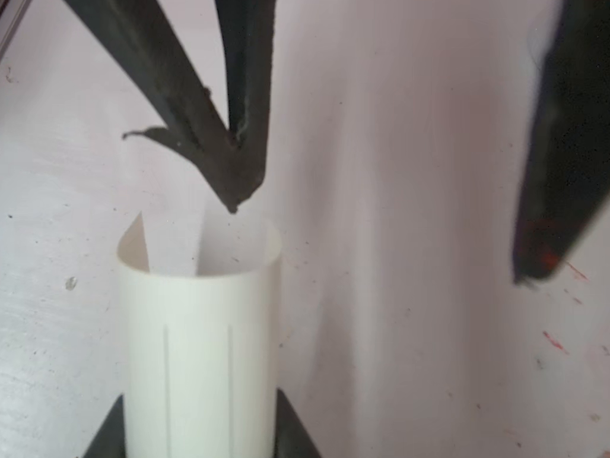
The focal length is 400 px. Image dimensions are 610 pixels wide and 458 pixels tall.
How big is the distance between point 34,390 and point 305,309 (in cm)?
11.4

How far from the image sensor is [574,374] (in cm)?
21.1

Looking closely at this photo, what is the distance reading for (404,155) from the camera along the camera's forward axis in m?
0.227

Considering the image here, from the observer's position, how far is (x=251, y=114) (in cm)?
10.0

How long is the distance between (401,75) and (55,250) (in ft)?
0.686

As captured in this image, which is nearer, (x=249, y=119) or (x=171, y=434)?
(x=171, y=434)

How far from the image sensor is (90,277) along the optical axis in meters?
0.159

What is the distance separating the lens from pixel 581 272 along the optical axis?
0.759 ft

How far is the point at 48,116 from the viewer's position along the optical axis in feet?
0.575

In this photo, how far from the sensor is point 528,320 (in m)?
0.214

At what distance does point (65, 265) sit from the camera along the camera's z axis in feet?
0.514

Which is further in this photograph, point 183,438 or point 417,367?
point 417,367

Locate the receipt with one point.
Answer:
(197, 310)

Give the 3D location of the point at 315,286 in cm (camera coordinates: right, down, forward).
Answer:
(0.2, 2.3, 18.8)

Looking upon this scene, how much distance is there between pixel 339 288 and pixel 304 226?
0.101ft

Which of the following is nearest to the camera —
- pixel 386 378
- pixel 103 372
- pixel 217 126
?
pixel 217 126

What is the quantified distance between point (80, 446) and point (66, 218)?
0.283 ft

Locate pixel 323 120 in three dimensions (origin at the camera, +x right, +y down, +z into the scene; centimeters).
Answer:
(0.8, -5.5, 22.1)
